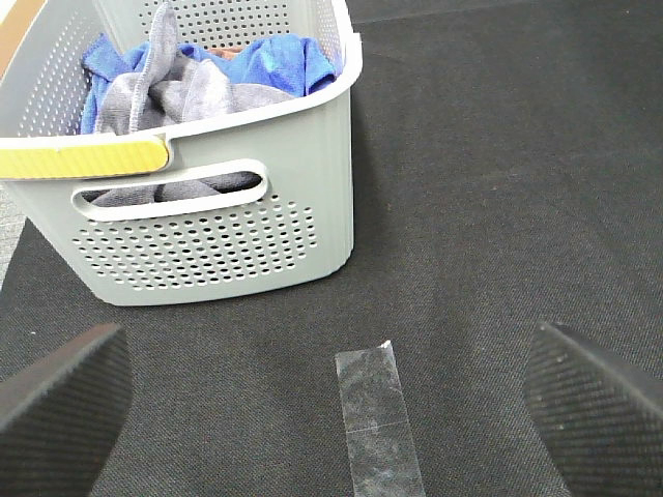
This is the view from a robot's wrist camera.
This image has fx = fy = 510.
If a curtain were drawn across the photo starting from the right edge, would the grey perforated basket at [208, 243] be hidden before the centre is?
no

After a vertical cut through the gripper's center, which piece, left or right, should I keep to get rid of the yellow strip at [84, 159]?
right

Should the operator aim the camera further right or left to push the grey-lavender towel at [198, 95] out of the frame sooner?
right

